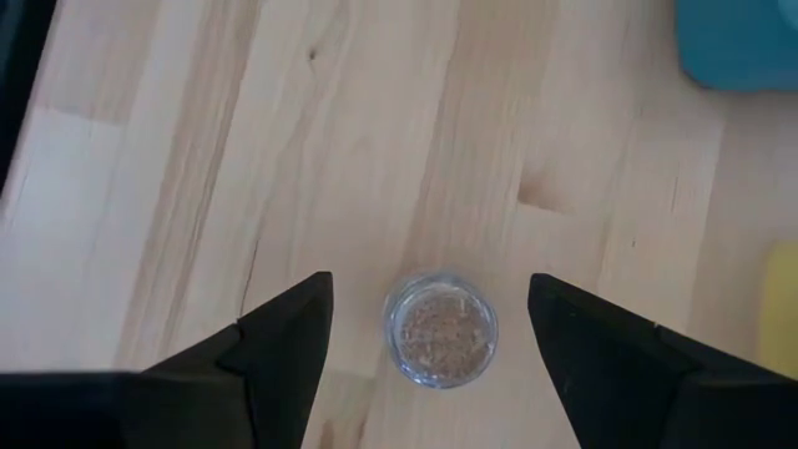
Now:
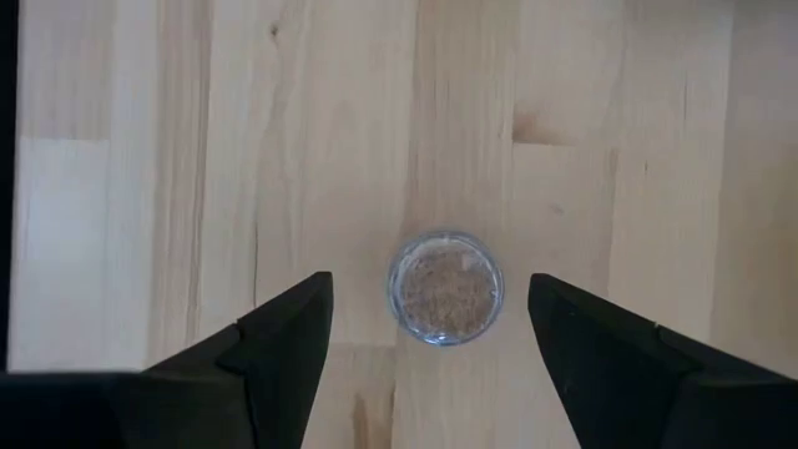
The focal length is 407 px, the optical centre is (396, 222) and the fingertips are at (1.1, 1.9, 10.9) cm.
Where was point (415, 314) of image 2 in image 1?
[412, 355]
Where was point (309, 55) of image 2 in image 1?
[342, 83]
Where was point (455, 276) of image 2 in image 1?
[456, 323]
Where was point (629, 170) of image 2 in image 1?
[618, 244]
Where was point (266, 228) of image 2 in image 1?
[268, 237]
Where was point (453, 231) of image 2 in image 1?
[453, 276]
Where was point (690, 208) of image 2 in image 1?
[667, 287]
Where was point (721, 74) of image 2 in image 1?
[709, 168]
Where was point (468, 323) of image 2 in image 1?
[460, 370]
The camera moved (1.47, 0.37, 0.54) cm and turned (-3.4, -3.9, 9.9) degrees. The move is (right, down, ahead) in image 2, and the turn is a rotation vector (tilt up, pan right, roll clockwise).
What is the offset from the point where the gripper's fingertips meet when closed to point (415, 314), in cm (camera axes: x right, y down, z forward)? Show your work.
Same point in image 1: (412, 355)
Lens distortion: small
Without the rotation = (412, 355) rotated by (3.4, 3.9, -9.9) degrees = (460, 323)
Parallax in x = 460 − 415 = 45 px
Pixels from centre = 460 − 396 = 64 px
Depth = (focal length × move right − pixels from centre × move ahead) ÷ parallax = (407 × 1.47 − 64 × 0.54) ÷ 45 = (598.29 − 34.56) ÷ 45 = 563.73 ÷ 45 = 12.5 cm
Right of the camera = (x − centre x) × depth ÷ focal length = (415 − 396) × 12.5 ÷ 407 = 0.6 cm
Down from the camera = (y − centre y) × depth ÷ focal length = (314 − 222) × 12.5 ÷ 407 = 2.8 cm
From the fingertips = (right, down, depth) − fingertips = (0.6, 2.8, 12.5) − (1.1, 1.9, 10.9) = (-0.5, 0.9, 1.6) cm
Is that point where the fingertips would close? maybe
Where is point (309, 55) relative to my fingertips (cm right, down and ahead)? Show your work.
Same point in image 1: (342, 83)
Lens distortion: small
Without the rotation = (342, 83) rotated by (3.4, 3.9, -9.9) degrees = (344, 66)
Parallax in x = 344 − 309 = 35 px
Pixels from centre = 344 − 396 = -52 px
Depth = (focal length × move right − pixels from centre × move ahead) ÷ parallax = (407 × 1.47 − (-52) × 0.54) ÷ 35 = (598.29 − (-28.08)) ÷ 35 = 626.37 ÷ 35 = 17.9 cm
Right of the camera = (x − centre x) × depth ÷ focal length = (309 − 396) × 17.9 ÷ 407 = -3.8 cm
Down from the camera = (y − centre y) × depth ÷ focal length = (55 − 222) × 17.9 ÷ 407 = -7.3 cm
From the fingertips = (right, down, depth) − fingertips = (-3.8, -7.3, 17.9) − (1.1, 1.9, 10.9) = (-4.9, -9.2, 7.0) cm
Is that point where the fingertips would close? no
